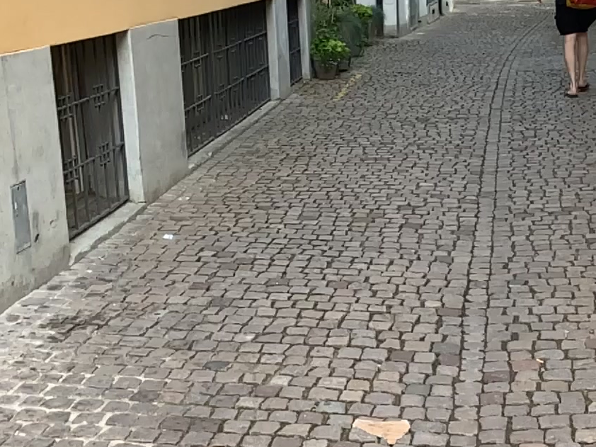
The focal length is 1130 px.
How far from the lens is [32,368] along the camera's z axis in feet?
13.6

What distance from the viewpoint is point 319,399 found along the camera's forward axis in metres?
3.82

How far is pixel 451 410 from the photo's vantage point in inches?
146

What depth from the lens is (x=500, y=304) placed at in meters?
4.71

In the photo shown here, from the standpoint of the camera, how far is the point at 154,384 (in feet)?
13.1

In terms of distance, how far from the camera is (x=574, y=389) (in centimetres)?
379
